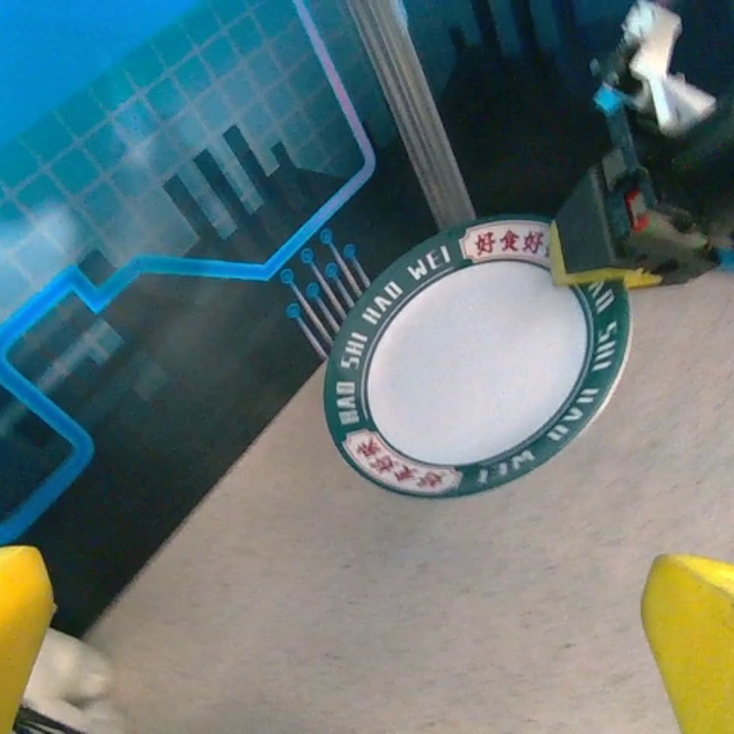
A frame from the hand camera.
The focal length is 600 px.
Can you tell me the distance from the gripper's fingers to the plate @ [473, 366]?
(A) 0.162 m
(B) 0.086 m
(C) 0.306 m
C
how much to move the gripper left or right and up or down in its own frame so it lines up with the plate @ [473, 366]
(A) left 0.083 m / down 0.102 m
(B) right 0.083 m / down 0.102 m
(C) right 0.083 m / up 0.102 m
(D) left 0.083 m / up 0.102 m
B
